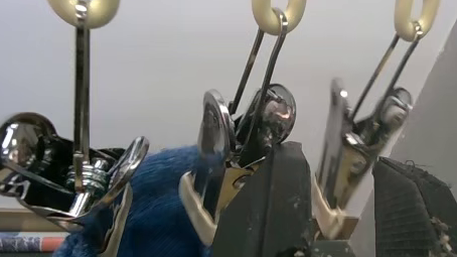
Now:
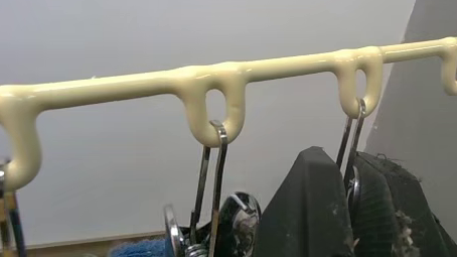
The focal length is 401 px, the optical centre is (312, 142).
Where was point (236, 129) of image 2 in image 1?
moved
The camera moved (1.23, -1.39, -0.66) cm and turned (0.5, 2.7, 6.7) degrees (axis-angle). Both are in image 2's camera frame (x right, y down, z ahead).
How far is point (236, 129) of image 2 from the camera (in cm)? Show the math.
In image 1: it moved, so can't triangulate
Depth by eye ~ 11.9 cm
